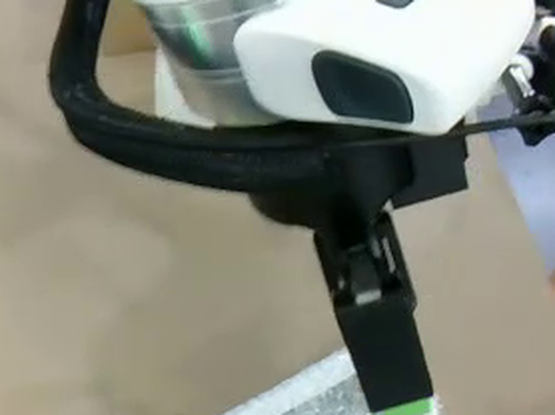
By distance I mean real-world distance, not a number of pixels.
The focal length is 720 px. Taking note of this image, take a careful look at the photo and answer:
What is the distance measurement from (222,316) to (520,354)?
226 mm

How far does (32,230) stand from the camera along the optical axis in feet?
1.873

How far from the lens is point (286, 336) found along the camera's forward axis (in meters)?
0.522

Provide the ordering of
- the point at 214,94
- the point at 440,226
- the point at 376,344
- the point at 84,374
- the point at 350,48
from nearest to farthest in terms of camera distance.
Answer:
the point at 350,48 → the point at 214,94 → the point at 376,344 → the point at 84,374 → the point at 440,226

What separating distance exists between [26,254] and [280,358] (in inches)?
8.63

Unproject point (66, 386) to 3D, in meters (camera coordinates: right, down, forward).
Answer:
(-0.146, 0.125, 0.484)

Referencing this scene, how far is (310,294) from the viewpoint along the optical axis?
0.548m

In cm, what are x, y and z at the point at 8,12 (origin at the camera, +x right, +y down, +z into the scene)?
(-30.1, -22.5, 77.0)

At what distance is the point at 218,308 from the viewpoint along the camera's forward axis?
53.3 cm

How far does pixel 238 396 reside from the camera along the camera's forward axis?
488 mm

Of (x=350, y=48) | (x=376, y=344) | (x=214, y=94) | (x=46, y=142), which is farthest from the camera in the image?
(x=46, y=142)

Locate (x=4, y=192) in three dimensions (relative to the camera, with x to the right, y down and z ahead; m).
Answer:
(-0.234, -0.015, 0.597)

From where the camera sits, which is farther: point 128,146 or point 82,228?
point 82,228

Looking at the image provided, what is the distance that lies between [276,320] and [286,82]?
33.7 centimetres

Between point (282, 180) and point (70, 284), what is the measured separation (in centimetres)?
34.4

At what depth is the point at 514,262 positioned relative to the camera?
0.576m

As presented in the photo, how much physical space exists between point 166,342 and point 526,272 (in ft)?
0.956

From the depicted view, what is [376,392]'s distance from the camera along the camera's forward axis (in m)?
0.275

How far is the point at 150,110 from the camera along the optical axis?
671mm

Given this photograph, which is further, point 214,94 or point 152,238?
point 152,238

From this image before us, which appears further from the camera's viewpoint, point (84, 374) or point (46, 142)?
point (46, 142)

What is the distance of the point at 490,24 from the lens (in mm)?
203

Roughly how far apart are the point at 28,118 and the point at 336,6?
51.8 centimetres
